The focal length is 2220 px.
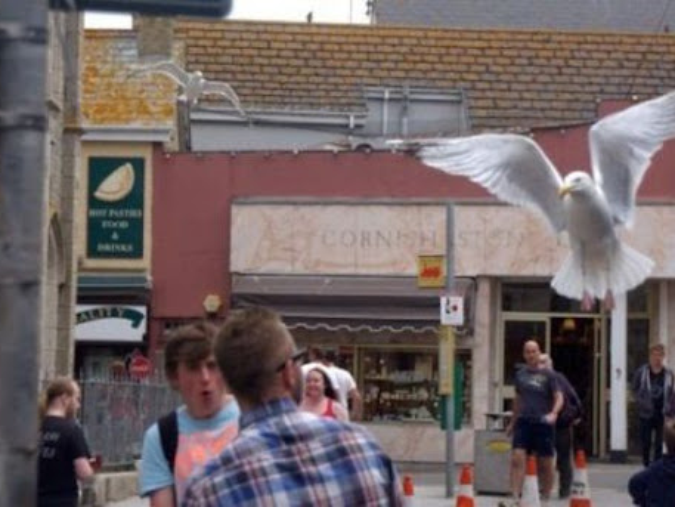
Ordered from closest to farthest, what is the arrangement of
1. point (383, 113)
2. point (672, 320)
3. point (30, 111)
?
point (30, 111) < point (672, 320) < point (383, 113)

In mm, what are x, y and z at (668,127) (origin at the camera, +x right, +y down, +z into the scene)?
(2636, -1000, 17625)

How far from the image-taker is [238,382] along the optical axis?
18.1 feet

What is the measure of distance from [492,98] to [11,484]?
36.8 m

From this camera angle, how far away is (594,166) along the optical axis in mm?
18182

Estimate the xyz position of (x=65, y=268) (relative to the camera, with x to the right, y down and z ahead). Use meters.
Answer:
(-3.74, 0.20, 30.62)

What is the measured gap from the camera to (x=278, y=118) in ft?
132

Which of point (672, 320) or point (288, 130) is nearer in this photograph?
point (672, 320)

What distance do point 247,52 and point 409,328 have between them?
11668mm

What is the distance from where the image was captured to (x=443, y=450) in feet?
107

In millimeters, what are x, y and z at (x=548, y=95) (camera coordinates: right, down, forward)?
(3996, -2991, 41900)

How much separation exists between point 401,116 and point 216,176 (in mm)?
5866

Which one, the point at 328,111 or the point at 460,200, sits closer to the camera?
the point at 460,200

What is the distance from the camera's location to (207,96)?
132 ft

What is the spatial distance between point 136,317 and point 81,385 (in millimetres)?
11637

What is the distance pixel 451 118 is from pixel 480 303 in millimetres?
7323

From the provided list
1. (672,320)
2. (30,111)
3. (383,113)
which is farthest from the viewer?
(383,113)

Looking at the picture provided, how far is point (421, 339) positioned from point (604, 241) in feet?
54.3

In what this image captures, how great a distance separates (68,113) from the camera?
30.5 meters

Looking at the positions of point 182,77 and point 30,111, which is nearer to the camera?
point 30,111

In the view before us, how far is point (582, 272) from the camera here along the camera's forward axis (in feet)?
56.6

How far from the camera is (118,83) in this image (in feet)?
118

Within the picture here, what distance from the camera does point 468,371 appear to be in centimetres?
3350
